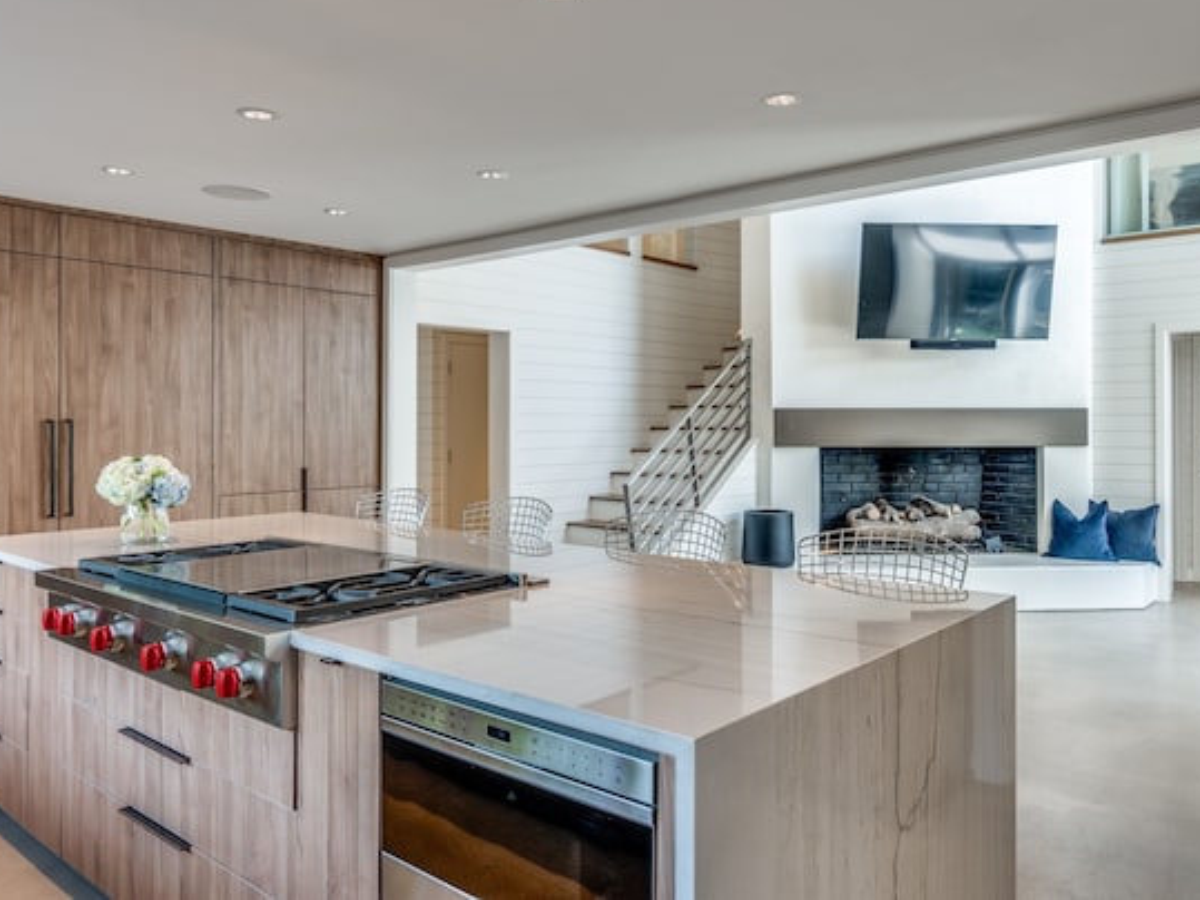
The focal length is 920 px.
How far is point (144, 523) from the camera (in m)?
3.291
